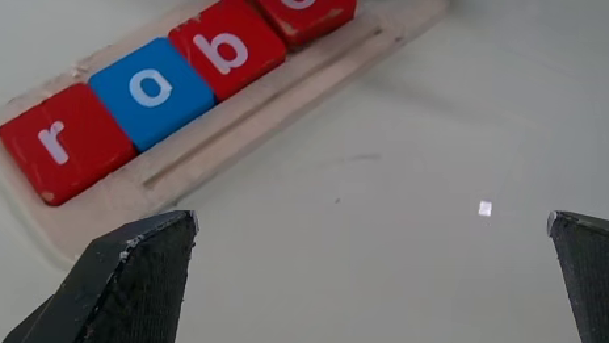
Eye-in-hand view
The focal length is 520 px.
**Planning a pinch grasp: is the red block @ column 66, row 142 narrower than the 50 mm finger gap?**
Yes.

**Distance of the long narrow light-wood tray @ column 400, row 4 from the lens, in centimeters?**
19.6 cm.

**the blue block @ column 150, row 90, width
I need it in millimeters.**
29 mm.

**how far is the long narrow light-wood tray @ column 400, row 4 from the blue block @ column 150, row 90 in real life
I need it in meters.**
0.098 m.

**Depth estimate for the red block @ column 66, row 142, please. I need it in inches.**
6.1 in.

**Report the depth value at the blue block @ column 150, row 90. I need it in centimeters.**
16.4 cm.

